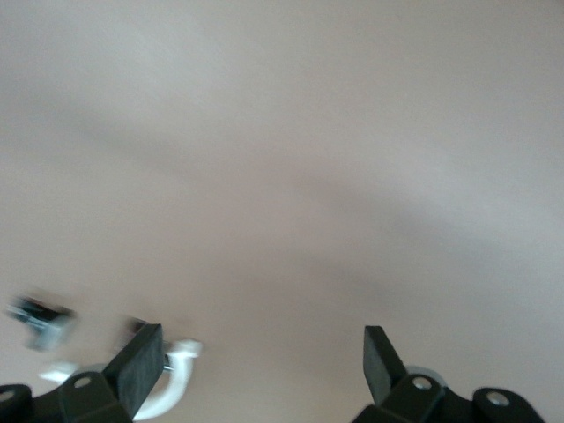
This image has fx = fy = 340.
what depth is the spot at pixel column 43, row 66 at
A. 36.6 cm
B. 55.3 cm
A
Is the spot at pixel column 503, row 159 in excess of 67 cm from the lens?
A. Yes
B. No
B
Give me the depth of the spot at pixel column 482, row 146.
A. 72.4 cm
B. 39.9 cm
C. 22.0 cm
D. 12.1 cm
B
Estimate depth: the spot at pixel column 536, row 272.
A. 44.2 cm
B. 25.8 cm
A
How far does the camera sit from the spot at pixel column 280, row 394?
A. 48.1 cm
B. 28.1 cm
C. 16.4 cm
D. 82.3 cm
A
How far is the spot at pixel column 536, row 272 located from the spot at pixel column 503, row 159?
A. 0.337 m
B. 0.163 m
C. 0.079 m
B
